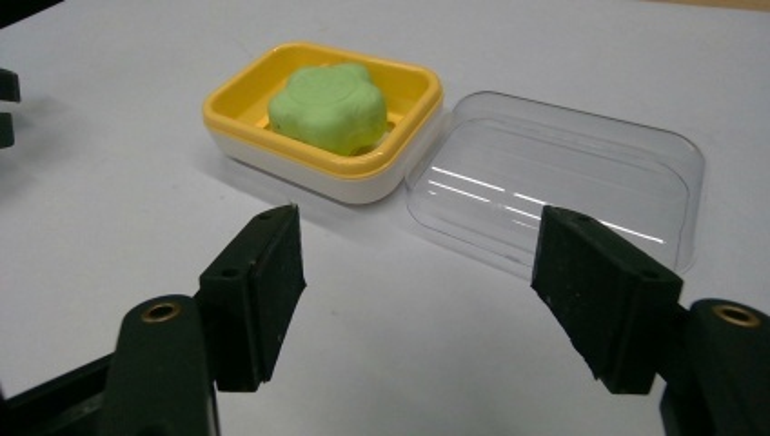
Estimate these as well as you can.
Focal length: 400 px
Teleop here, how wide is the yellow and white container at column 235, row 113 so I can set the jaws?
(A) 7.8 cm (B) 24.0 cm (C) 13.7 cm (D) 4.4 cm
(C)
